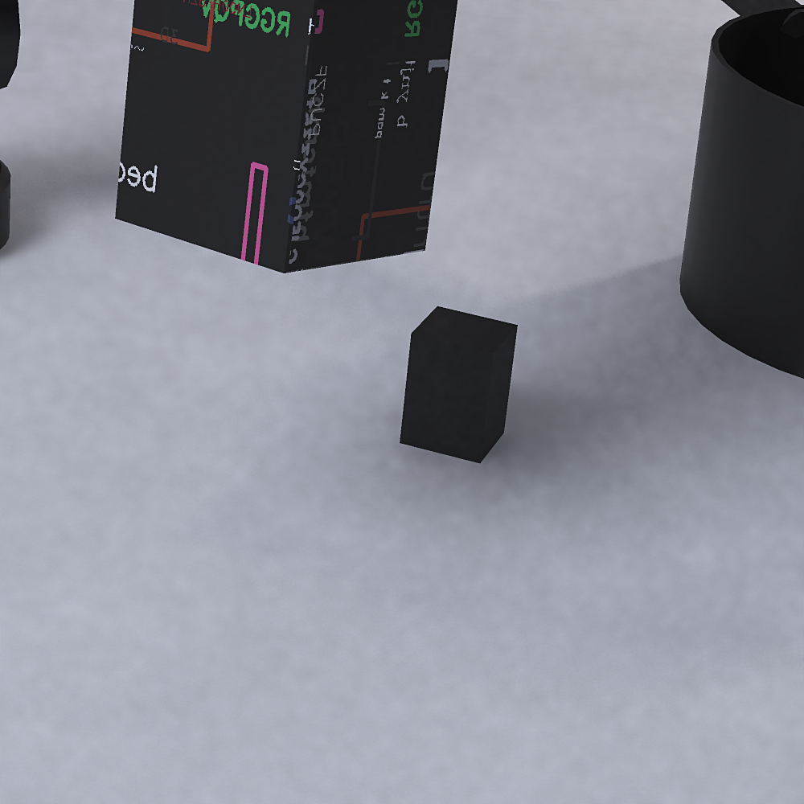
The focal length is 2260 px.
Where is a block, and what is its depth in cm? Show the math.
Pixel: (457, 383)
Opposite edges: (448, 455), (466, 313)
Apparent span = sqrt((466 - 448)**2 + (455 - 313)**2) = 143 px
Physical span ~ 5.5 cm
Distance from the camera = focal length * physical span / apparent span = 2260 * 5.5 / 143 = 86.9 cm
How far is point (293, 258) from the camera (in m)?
0.660
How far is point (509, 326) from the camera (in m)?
0.867
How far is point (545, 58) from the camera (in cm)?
133.6
